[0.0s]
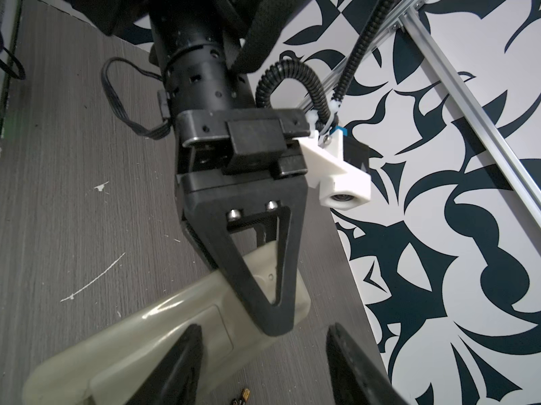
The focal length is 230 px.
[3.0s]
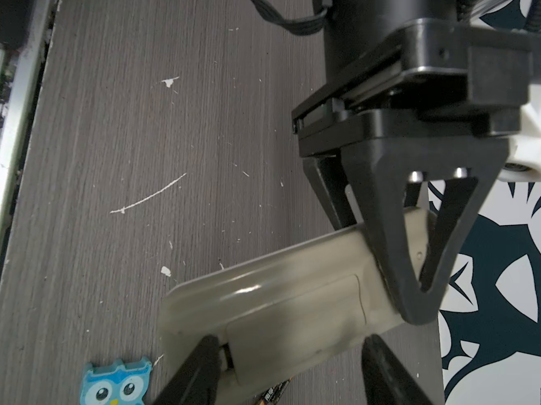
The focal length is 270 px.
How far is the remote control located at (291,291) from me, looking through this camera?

about 10.5 cm

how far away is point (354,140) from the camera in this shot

about 9.4 cm

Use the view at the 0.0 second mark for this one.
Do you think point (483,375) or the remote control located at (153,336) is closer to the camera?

the remote control located at (153,336)

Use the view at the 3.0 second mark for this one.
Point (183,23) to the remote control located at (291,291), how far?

about 34.0 cm

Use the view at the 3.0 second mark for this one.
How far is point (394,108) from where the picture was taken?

about 9.6 cm

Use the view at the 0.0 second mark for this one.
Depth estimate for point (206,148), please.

about 10.0 cm

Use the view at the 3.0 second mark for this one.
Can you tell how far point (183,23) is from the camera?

about 32.8 cm

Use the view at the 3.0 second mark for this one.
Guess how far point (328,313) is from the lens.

about 10.9 cm

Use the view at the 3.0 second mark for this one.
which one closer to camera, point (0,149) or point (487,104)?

point (487,104)

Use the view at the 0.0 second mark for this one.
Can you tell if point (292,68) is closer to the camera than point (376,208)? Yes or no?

yes

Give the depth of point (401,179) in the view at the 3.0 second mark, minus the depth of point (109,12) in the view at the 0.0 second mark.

-2.8 cm

